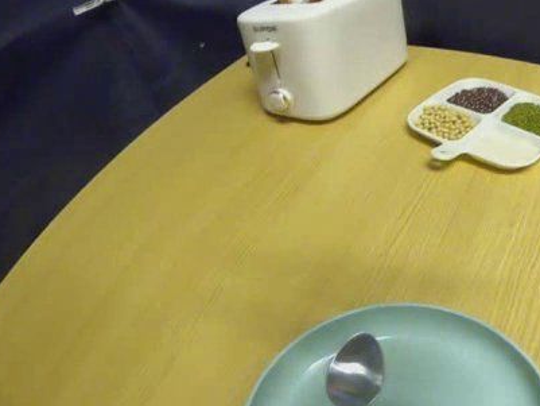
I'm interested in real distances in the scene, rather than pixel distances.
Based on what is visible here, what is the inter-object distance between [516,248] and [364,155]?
20.6cm

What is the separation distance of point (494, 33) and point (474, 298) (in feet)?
1.738

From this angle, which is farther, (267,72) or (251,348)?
(267,72)

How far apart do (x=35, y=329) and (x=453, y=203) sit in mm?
446

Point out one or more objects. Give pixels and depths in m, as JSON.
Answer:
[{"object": "plate", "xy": [457, 389], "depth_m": 0.235}, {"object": "round wooden table", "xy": [160, 254], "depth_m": 0.431}, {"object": "white toaster", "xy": [322, 51], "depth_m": 0.469}, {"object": "divided tray", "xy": [490, 123], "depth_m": 0.432}]

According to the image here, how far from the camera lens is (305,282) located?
1.150 feet

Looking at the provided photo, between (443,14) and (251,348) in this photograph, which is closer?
(251,348)

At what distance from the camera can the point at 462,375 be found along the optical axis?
24.0 centimetres

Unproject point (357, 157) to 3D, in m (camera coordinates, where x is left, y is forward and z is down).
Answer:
(-0.091, 0.466, -0.058)

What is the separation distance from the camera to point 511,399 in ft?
0.702

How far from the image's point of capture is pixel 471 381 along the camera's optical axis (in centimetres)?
23.4

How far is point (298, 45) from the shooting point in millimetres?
463

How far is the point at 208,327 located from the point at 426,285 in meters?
0.178

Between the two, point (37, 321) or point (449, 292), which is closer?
point (449, 292)

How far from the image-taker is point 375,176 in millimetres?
433

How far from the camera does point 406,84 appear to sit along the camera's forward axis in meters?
0.578

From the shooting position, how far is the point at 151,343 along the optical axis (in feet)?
1.144

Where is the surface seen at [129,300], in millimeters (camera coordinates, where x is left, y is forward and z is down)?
(136, 395, 97)
